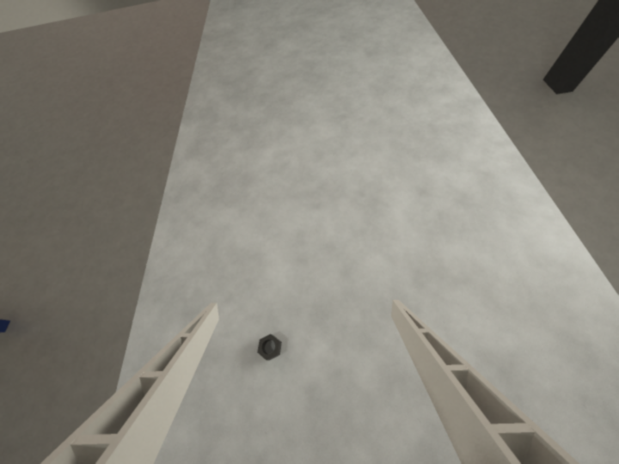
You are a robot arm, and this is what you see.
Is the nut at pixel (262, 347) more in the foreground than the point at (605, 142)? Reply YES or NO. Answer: YES
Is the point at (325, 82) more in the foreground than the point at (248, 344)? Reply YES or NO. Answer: NO
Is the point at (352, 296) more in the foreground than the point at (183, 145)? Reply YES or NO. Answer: YES
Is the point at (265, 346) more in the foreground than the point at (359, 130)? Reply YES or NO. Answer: YES
